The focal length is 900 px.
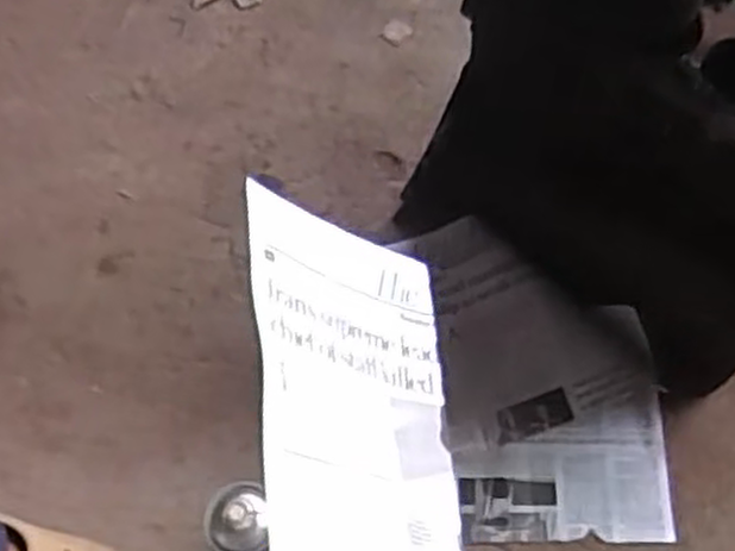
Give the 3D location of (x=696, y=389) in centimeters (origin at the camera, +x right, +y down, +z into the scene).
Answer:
(38.5, 13.4, 103.5)

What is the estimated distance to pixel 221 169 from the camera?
1222mm

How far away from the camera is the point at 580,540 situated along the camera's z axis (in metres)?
1.001

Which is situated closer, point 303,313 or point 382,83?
point 303,313

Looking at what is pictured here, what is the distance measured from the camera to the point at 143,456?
1.050m

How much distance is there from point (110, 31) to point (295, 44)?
0.286 m

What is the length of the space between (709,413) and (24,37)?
3.512 feet

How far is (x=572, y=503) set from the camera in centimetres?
101.7

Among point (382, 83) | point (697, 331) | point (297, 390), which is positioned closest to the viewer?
point (297, 390)

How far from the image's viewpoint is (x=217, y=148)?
4.083ft

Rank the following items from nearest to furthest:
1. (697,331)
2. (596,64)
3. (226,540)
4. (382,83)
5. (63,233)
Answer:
(226,540) < (596,64) < (697,331) < (63,233) < (382,83)

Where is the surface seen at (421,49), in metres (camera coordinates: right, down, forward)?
(0.081, -0.337, 1.335)

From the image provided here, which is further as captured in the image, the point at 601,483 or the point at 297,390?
the point at 601,483

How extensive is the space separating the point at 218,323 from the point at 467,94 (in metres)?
0.415

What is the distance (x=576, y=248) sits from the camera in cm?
106.3

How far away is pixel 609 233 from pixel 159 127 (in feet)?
2.030

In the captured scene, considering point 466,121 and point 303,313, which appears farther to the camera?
point 466,121

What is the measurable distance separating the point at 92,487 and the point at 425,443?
1.753 ft

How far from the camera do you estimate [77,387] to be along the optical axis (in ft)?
3.545

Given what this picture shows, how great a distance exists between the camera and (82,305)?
1.123 meters

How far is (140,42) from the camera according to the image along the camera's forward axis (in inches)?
53.44

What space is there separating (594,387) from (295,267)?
1.860 ft

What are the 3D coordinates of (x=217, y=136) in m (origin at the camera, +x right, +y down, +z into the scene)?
(-0.205, -0.192, 1.257)
